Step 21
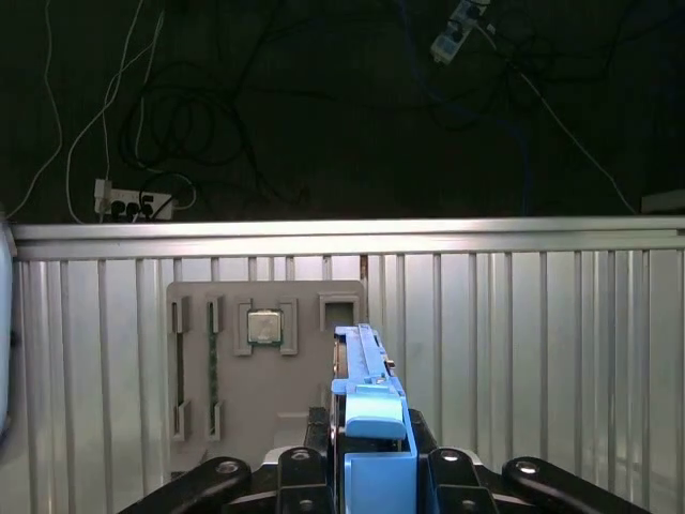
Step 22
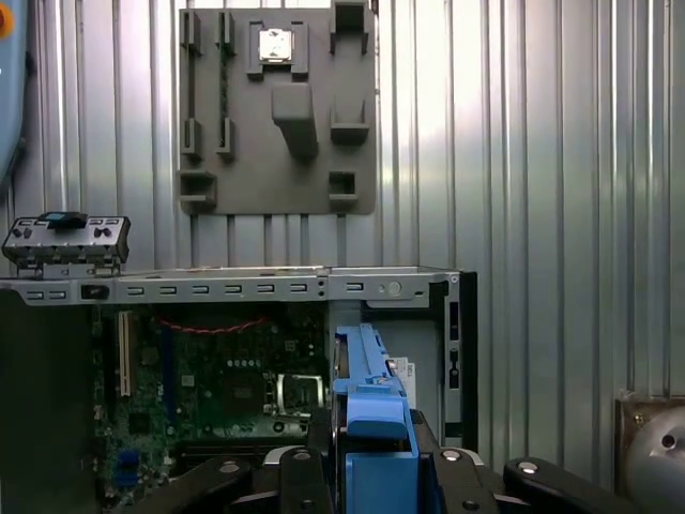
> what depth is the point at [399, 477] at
11.5 centimetres
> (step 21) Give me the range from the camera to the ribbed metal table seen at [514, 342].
46.9 centimetres
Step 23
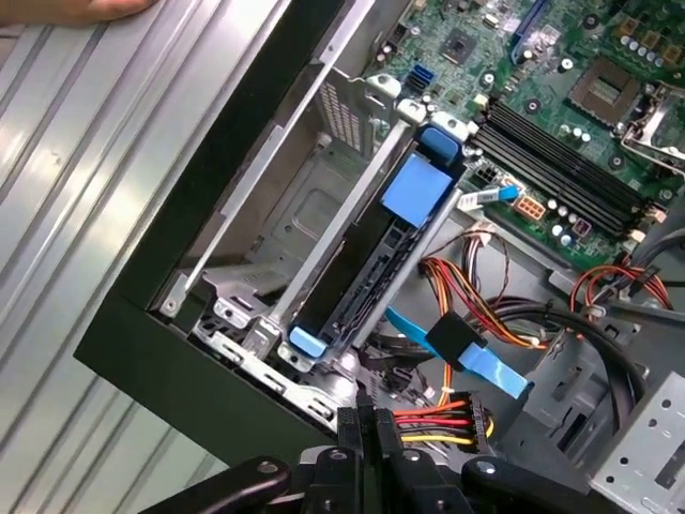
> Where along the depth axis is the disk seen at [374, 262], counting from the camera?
19.3 centimetres
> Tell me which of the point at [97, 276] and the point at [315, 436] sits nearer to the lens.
The point at [315, 436]
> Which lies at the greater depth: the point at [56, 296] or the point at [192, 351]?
The point at [56, 296]
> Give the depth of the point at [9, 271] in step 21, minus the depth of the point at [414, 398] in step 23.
10.2 centimetres
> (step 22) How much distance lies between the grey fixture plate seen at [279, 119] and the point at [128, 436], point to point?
36.4 centimetres
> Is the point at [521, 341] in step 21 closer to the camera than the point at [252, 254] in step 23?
No
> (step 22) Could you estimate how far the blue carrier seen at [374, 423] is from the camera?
11.8 centimetres
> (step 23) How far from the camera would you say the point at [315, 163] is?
34.2 centimetres
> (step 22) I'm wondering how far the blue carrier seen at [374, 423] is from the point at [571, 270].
41.8 centimetres
